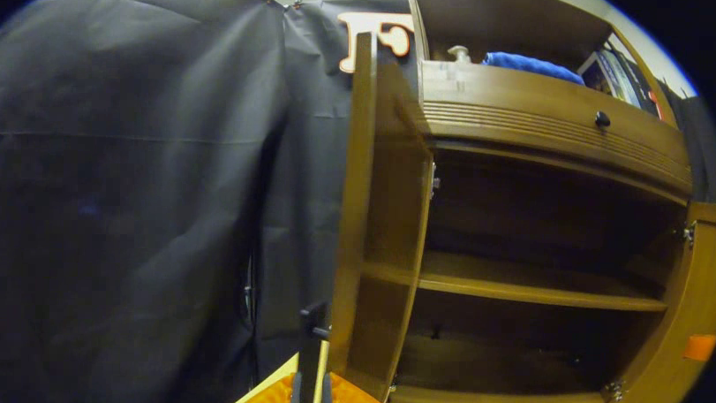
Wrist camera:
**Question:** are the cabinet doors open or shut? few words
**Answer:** Open

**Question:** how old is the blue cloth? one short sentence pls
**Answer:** The photo can't show how old the blue cloth is.

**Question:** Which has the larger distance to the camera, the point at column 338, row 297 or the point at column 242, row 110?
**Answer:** The point at column 242, row 110.

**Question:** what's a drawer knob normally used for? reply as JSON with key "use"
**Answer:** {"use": "gripping to pull the drawer open or push it shut"}

